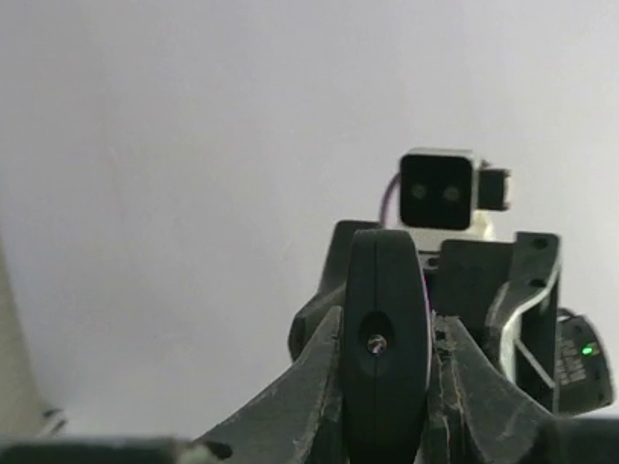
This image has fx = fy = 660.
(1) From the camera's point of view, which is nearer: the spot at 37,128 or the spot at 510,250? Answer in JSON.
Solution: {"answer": "spot at 510,250"}
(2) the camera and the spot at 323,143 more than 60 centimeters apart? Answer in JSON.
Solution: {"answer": true}
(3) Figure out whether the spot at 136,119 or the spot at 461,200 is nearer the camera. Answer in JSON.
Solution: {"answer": "spot at 461,200"}
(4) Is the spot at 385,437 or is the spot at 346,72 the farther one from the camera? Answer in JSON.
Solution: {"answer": "spot at 346,72"}
